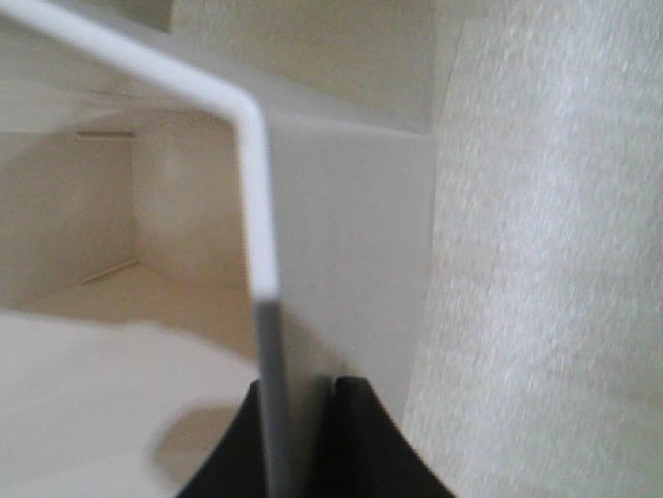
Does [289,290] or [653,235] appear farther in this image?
[653,235]

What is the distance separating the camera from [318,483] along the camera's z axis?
0.340 feet

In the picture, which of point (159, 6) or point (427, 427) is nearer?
point (159, 6)

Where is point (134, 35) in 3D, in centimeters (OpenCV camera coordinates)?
(-2.2, -2.4, 7.9)

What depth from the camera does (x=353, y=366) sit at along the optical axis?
0.153 meters

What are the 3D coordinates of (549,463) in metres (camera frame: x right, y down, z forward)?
(0.225, 0.223, 0.726)

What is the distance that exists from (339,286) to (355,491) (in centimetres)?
4.4

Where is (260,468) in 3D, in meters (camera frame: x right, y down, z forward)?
(-0.009, 0.027, 0.085)

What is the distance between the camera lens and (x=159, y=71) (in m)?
0.076

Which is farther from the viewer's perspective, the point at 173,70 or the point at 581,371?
the point at 581,371

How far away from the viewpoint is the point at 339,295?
121mm

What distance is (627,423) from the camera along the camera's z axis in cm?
69.6

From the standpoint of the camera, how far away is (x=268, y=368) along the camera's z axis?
0.091 metres

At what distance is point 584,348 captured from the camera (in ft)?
2.227

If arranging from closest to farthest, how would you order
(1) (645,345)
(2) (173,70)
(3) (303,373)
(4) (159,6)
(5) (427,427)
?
(2) (173,70) → (3) (303,373) → (1) (645,345) → (4) (159,6) → (5) (427,427)

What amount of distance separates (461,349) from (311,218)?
0.655 m

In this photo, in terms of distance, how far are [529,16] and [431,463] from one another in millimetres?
1082

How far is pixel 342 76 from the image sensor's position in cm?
78.6

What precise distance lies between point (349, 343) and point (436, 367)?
0.650m

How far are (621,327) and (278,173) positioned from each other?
0.661 m

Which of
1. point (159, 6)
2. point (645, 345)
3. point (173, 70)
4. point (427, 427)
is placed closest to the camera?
point (173, 70)

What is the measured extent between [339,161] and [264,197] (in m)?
0.036

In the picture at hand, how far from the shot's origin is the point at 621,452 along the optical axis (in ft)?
2.311
